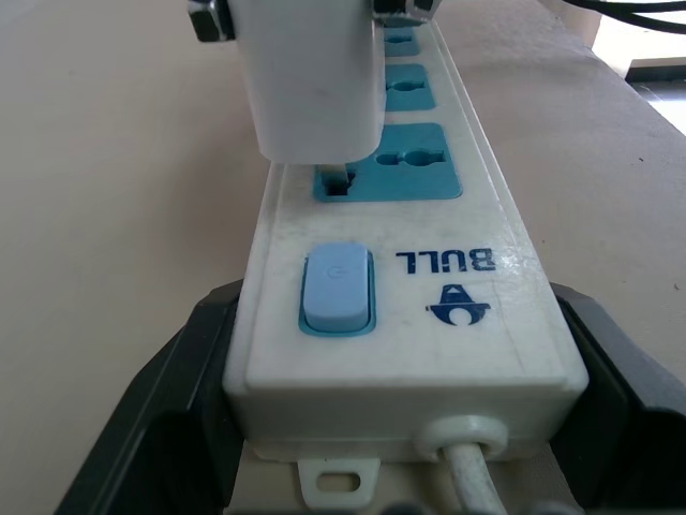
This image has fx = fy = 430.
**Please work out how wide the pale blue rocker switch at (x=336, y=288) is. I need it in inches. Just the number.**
0.4

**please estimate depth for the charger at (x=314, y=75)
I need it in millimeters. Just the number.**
68

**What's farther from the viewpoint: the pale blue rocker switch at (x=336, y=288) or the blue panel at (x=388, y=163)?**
blue panel

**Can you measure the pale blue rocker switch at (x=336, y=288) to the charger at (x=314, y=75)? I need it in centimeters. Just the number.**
3.5

